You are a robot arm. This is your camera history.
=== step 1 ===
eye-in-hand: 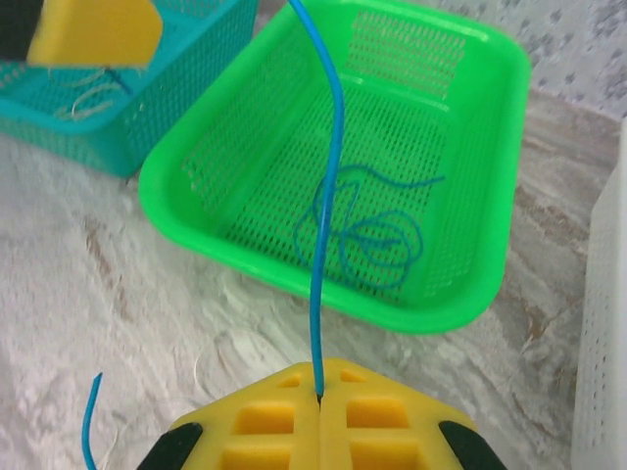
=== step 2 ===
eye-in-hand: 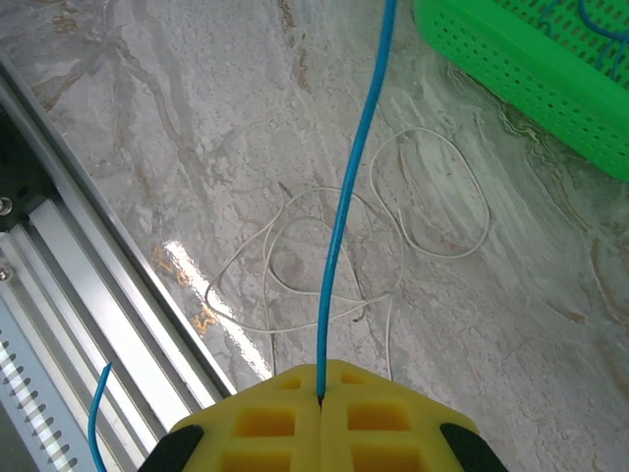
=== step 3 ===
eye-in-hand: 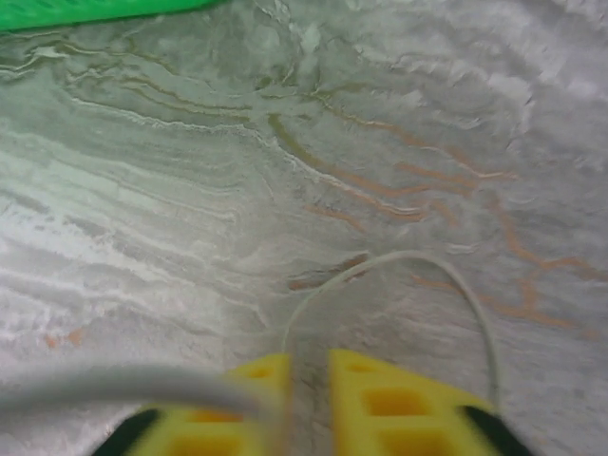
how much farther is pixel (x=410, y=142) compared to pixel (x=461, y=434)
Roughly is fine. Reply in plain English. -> The camera's distance to pixel (x=410, y=142) is greater than its distance to pixel (x=461, y=434) by 2 inches.
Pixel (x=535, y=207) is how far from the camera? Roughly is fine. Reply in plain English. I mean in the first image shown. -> The z-distance from the camera to pixel (x=535, y=207) is 16 inches.
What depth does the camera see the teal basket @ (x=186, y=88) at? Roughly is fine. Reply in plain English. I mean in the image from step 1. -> Measured from the camera, the teal basket @ (x=186, y=88) is 16 inches away.
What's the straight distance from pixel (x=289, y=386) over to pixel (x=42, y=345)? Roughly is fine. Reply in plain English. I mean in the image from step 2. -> The straight-line distance between pixel (x=289, y=386) and pixel (x=42, y=345) is 11 inches.
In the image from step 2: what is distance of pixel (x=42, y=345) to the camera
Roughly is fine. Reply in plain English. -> Along the camera's viewing axis, pixel (x=42, y=345) is 11 inches out.
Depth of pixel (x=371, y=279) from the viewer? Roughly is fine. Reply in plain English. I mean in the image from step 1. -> Relative to the camera, pixel (x=371, y=279) sits at a depth of 14 inches.
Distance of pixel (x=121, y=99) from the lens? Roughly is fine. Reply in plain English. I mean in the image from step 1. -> Relative to the camera, pixel (x=121, y=99) sits at a depth of 12 inches.
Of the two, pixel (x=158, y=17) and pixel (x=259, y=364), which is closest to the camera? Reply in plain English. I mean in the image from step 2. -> Of pixel (x=158, y=17) and pixel (x=259, y=364), the shallower in depth is pixel (x=259, y=364).
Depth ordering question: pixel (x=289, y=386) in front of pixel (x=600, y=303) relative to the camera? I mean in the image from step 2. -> yes
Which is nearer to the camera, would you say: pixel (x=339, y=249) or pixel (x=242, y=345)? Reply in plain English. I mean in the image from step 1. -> Of pixel (x=339, y=249) and pixel (x=242, y=345), the shallower in depth is pixel (x=242, y=345).
